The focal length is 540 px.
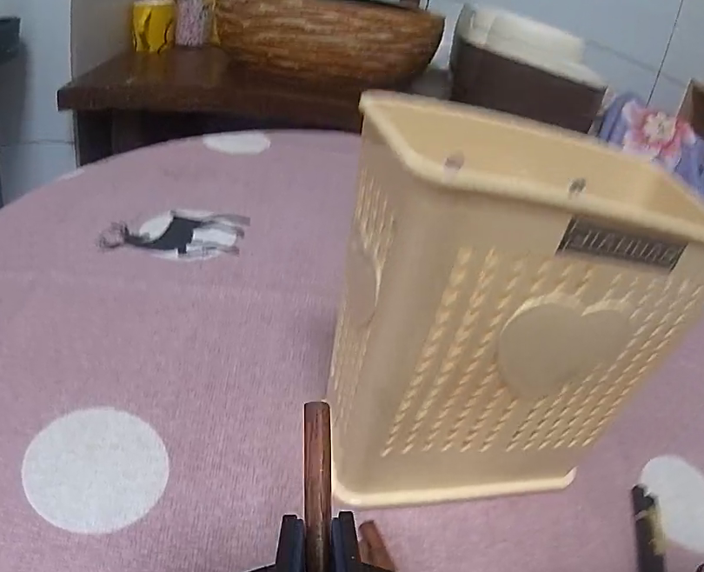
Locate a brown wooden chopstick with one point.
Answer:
(317, 472)

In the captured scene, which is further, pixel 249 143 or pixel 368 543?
pixel 249 143

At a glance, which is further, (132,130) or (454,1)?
(454,1)

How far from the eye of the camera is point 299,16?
695 mm

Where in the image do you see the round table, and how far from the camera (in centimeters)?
(13, 349), 25.5 centimeters

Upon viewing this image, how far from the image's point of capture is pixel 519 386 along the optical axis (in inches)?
7.35

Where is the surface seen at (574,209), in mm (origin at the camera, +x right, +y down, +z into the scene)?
(62, -24, 141)

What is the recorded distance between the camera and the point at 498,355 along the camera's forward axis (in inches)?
6.85

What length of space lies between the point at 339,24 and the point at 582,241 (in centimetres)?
66.5

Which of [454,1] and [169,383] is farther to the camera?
[454,1]

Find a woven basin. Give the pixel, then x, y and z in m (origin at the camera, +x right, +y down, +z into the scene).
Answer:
(326,28), at (-0.030, -0.374, 0.703)

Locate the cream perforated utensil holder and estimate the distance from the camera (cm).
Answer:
[500,332], 16.7 cm

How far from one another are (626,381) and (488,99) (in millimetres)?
622

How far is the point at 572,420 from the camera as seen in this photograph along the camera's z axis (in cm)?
21.3

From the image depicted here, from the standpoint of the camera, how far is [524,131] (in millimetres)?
197

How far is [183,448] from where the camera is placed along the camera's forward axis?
227mm

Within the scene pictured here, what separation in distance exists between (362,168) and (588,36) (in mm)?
1192

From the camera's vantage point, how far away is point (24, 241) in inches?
13.48

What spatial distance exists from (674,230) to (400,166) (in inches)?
3.52

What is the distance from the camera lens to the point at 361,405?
0.189 metres

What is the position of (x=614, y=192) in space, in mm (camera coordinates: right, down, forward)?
(117, -47, 218)
